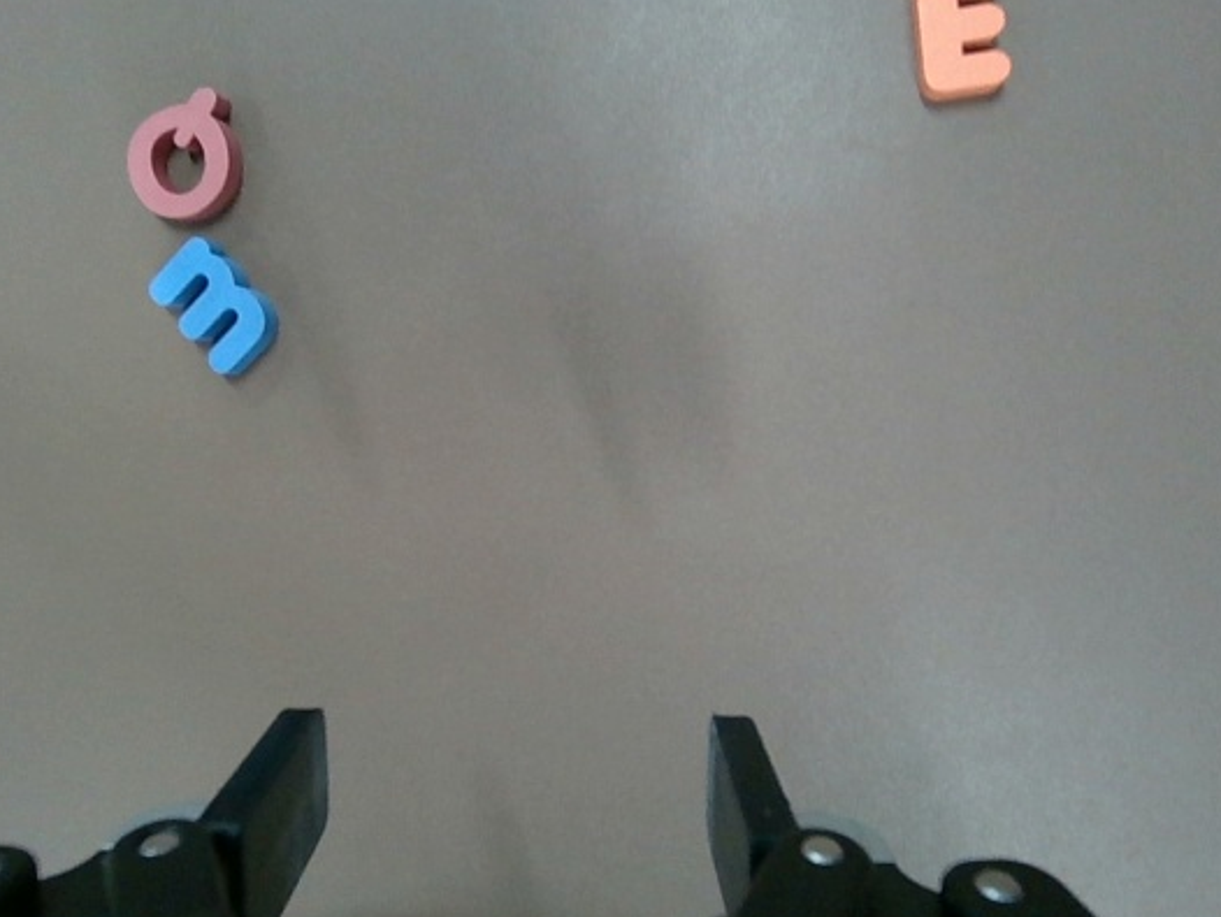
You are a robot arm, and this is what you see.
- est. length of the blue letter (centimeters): 4
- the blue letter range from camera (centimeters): 27
